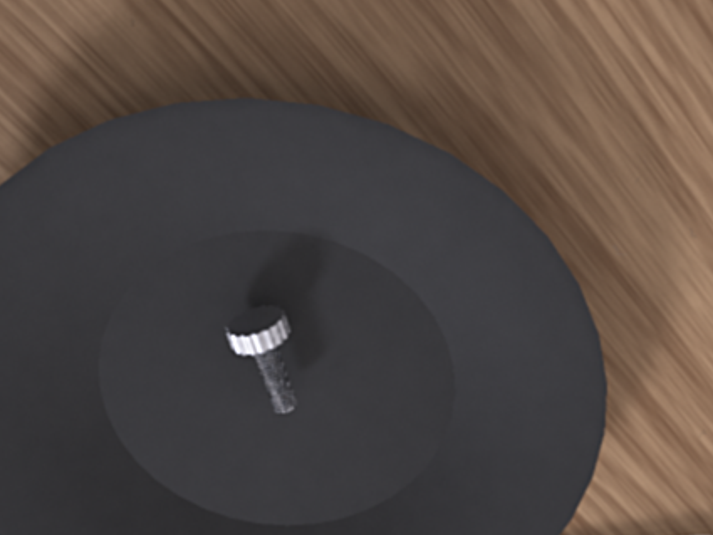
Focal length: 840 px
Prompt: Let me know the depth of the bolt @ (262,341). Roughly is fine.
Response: 20 centimeters

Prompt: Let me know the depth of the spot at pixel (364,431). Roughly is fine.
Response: 22 centimeters

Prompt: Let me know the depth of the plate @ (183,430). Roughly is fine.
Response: 23 centimeters

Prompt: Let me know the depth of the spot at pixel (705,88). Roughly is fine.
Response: 18 centimeters

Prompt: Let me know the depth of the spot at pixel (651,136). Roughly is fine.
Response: 19 centimeters

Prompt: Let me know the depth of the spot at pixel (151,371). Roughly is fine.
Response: 22 centimeters

